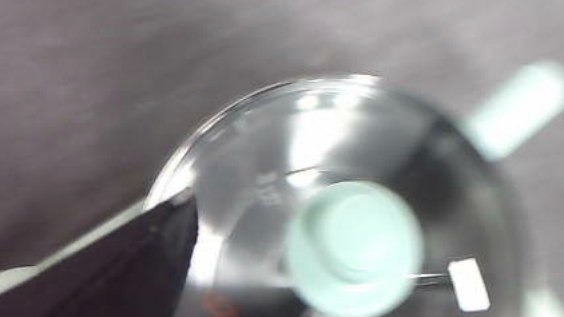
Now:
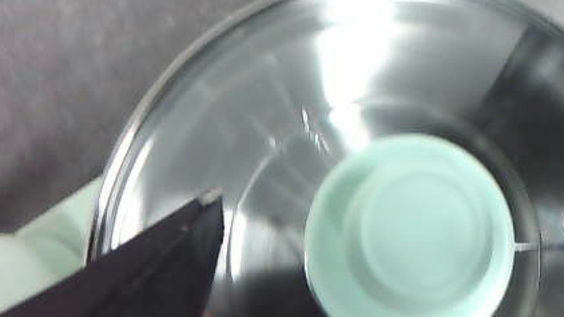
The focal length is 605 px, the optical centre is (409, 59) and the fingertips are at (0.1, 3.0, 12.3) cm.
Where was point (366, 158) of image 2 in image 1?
[327, 193]
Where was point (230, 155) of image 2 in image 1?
[225, 201]
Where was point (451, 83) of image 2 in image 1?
[378, 158]
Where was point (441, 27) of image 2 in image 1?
[374, 117]
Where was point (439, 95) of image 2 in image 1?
[369, 166]
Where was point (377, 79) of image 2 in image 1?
[329, 152]
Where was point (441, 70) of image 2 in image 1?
[373, 148]
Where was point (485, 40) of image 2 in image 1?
[404, 128]
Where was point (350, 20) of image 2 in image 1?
[314, 109]
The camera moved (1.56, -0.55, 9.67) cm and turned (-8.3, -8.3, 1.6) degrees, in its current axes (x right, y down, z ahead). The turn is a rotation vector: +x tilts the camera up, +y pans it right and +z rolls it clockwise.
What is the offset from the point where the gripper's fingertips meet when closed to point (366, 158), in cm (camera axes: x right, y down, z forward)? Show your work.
Match in image 1: (327, 193)
Lens distortion: small
Corrected for the turn = (327, 193) rotated by (8.3, 8.3, -1.6) degrees = (419, 103)
Shift in y = 103 - 158 = -55 px
Pixels from centre = 103 - 59 = 44 px
Depth = (focal length * move down - pixels from centre * move ahead) / shift = (605 * (-0.55) - 44 * 9.67) / (-55) = (-332.75 - 425.48) / (-55) = -758.23 / (-55) = 13.8 cm
Right of the camera = (x - centre x) * depth / focal length = (366 - 409) * 13.8 / 605 = -1.0 cm
Down from the camera = (y - centre y) * depth / focal length = (158 - 59) * 13.8 / 605 = 2.3 cm
From the fingertips = (right, down, depth) - fingertips = (-1.0, 2.3, 13.8) - (0.1, 3.0, 12.3) = (-1.1, -0.7, 1.5) cm
Between the fingers? no
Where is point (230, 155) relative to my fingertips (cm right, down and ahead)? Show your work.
Match in image 1: (225, 201)
Lens distortion: small
Corrected for the turn = (225, 201) rotated by (8.3, 8.3, -1.6) degrees = (323, 111)
Shift in x = 323 - 230 = 93 px
Pixels from centre = 323 - 409 = -86 px
Depth = (focal length * move right - pixels from centre * move ahead) / shift = (605 * 1.56 - (-86) * 9.67) / 93 = (943.8 - (-831.62)) / 93 = 1775.42 / 93 = 19.1 cm
Right of the camera = (x - centre x) * depth / focal length = (230 - 409) * 19.1 / 605 = -5.7 cm
Down from the camera = (y - centre y) * depth / focal length = (155 - 59) * 19.1 / 605 = 3.0 cm
From the fingertips = (right, down, depth) - fingertips = (-5.7, 3.0, 19.1) - (0.1, 3.0, 12.3) = (-5.8, 0.0, 6.8) cm
Between the fingers? no
